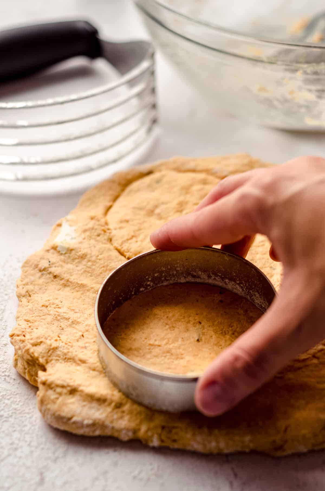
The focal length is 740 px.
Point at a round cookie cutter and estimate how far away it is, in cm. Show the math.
Pixel: (159, 276)
Endpoints: (115, 385), (218, 249)
Size in pixels = sqrt((218 - 115)^2 + (385 - 249)^2) = 171 px
Physical size ≈ 7.2 cm
Depth = focal length * physical size / size in pixels = 740 * 7.2 / 171 = 31.2 cm
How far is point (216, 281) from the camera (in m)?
0.33
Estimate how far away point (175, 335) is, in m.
0.30
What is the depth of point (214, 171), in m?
0.40
